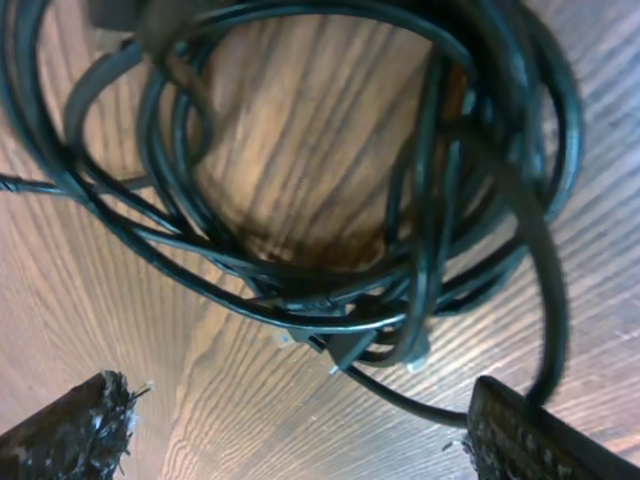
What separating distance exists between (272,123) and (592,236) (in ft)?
0.306

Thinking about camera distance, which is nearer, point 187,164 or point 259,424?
point 187,164

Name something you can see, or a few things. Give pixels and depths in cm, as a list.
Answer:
- coils (323,200): 14.1 cm

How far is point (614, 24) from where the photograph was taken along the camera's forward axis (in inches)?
3.32

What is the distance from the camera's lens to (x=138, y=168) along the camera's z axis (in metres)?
0.164

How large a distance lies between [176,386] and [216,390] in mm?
44

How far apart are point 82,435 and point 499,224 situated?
107 millimetres

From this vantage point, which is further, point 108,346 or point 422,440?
point 108,346

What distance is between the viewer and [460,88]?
0.333ft

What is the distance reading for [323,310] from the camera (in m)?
0.149

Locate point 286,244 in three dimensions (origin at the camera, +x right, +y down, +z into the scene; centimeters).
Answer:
(-1.3, 0.2, 16.2)

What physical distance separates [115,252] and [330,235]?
12.5 cm

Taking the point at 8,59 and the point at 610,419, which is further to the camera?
the point at 610,419

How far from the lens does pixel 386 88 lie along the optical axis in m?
0.109

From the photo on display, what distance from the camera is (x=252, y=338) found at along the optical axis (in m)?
0.219

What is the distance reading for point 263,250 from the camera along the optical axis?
16.9 centimetres

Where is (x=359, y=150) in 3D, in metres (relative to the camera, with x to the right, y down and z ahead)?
(0.011, -0.026, 0.124)

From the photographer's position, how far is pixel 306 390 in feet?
0.772
